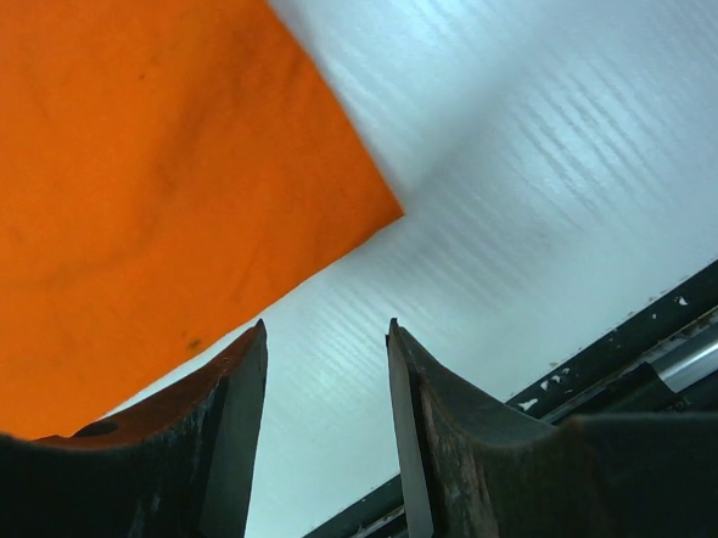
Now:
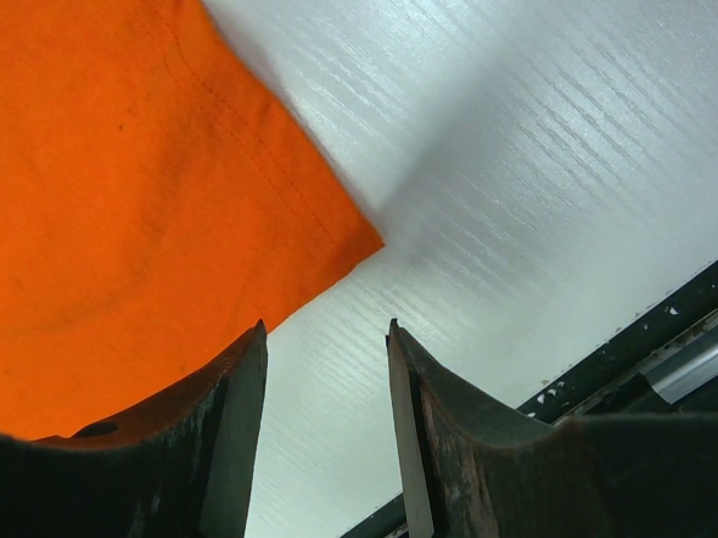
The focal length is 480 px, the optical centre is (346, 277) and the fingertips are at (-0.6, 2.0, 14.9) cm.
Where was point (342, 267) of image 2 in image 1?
[360, 233]
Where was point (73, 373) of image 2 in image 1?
[68, 334]
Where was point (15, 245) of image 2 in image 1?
[19, 194]
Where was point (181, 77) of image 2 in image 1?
[212, 25]
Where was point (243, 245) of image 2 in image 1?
[259, 206]
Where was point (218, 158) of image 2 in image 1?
[242, 114]
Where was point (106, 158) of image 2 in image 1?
[124, 107]
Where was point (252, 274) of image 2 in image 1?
[265, 238]
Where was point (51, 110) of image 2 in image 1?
[70, 53]
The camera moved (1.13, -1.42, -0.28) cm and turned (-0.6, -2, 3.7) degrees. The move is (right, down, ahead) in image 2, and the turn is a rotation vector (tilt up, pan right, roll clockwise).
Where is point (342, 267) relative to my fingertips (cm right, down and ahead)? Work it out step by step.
Match in image 1: (360, 233)
Lens distortion: small
Corrected for the turn = (360, 233) rotated by (0.6, 2, -3.7) degrees = (374, 227)
Disparity in y = 227 − 267 = -40 px
Pixels from centre = 227 − 277 = -50 px
Depth = (focal length × move down − pixels from centre × move ahead) ÷ disparity = (480 × (-1.42) − (-50) × (-0.28)) ÷ (-40) = (-681.6 − 14) ÷ (-40) = -695.6 ÷ (-40) = 17.4 cm
Right of the camera = (x − centre x) × depth ÷ focal length = (342 − 346) × 17.4 ÷ 480 = -0.1 cm
Down from the camera = (y − centre y) × depth ÷ focal length = (267 − 277) × 17.4 ÷ 480 = -0.4 cm
From the fingertips = (right, down, depth) − fingertips = (-0.1, -0.4, 17.4) − (-0.6, 2.0, 14.9) = (0.5, -2.4, 2.5) cm
Between the fingers? no
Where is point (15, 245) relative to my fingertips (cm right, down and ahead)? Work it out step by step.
Match in image 1: (19, 194)
Lens distortion: small
Corrected for the turn = (19, 194) rotated by (0.6, 2, -3.7) degrees = (38, 211)
Disparity in y = 211 − 245 = -34 px
Pixels from centre = 211 − 277 = -66 px
Depth = (focal length × move down − pixels from centre × move ahead) ÷ disparity = (480 × (-1.42) − (-66) × (-0.28)) ÷ (-34) = (-681.6 − 18.48) ÷ (-34) = -700.08 ÷ (-34) = 20.6 cm
Right of the camera ≈ -14.5 cm
Down from the camera ≈ -1.4 cm
From the fingertips = (right, down, depth) − fingertips = (-14.5, -1.4, 20.6) − (-0.6, 2.0, 14.9) = (-13.9, -3.4, 5.7) cm
Between the fingers? no
